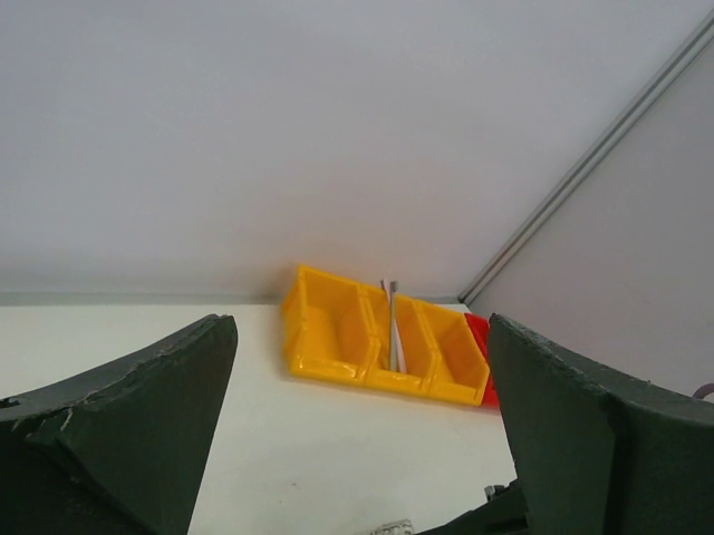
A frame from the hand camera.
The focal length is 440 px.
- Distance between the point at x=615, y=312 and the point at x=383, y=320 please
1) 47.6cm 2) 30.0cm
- 1
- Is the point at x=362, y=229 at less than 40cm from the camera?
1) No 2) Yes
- 1
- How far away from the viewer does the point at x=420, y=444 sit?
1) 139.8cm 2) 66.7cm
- 2
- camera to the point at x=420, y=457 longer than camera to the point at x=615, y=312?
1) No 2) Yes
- 1
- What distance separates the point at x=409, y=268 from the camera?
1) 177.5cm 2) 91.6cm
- 2
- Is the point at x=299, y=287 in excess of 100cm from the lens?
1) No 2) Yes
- 1
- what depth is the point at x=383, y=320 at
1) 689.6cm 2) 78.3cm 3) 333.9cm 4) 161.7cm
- 2
